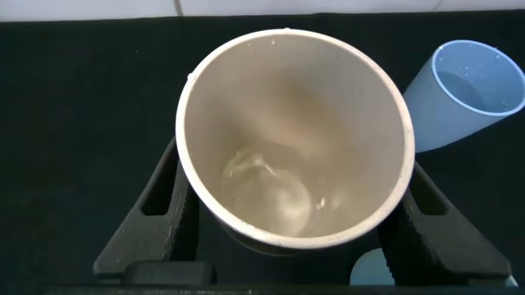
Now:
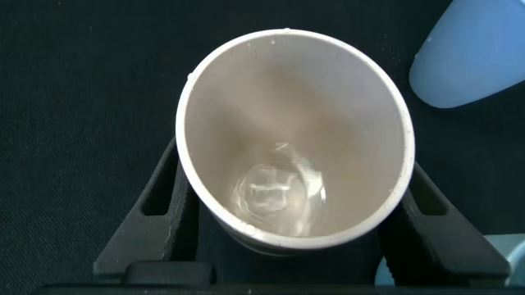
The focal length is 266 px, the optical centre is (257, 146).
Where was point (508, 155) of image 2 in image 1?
[458, 193]
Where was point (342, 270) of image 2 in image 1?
[326, 269]
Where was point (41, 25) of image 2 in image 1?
[115, 74]
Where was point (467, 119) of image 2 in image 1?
[430, 163]
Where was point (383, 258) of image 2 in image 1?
[359, 263]
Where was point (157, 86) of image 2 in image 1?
hidden
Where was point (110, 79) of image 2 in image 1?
[163, 118]
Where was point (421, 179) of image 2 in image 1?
on the gripper
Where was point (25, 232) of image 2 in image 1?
[101, 225]
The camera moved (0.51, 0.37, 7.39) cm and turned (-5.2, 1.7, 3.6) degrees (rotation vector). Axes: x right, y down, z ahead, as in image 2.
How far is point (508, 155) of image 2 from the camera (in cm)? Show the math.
In image 1: (458, 193)
Lens distortion: small
Corrected for the turn = (458, 193) rotated by (5.2, -1.7, -3.6) degrees = (446, 156)
Shift in x = 446 − 508 = -62 px
Pixels from centre = 446 − 257 = 189 px
Depth = (focal length × move right − pixels from centre × move ahead) / shift = (266 × 0.51 − 189 × 7.39) / (-62) = (135.66 − 1396.71) / (-62) = -1261.05 / (-62) = 20.3 cm
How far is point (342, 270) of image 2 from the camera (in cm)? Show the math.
In image 1: (326, 269)
Lens distortion: small
Corrected for the turn = (326, 269) rotated by (5.2, -1.7, -3.6) degrees = (322, 236)
Shift in y = 236 − 270 = -34 px
Pixels from centre = 236 − 146 = 90 px
Depth = (focal length × move down − pixels from centre × move ahead) / shift = (266 × 0.37 − 90 × 7.39) / (-34) = (98.42 − 665.1) / (-34) = -566.68 / (-34) = 16.7 cm
